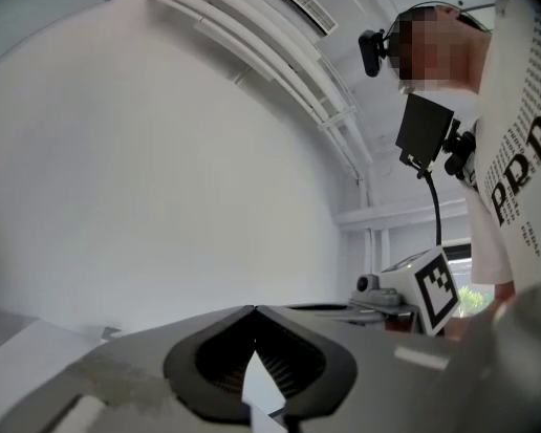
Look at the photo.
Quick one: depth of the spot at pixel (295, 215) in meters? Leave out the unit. 1.36
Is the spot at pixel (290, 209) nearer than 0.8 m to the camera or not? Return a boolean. false
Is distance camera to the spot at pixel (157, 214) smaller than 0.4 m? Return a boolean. false
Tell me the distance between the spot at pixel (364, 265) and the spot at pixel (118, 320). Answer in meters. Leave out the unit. 2.25
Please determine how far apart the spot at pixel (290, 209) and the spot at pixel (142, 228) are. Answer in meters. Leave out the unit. 1.07
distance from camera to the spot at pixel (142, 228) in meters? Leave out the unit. 0.59
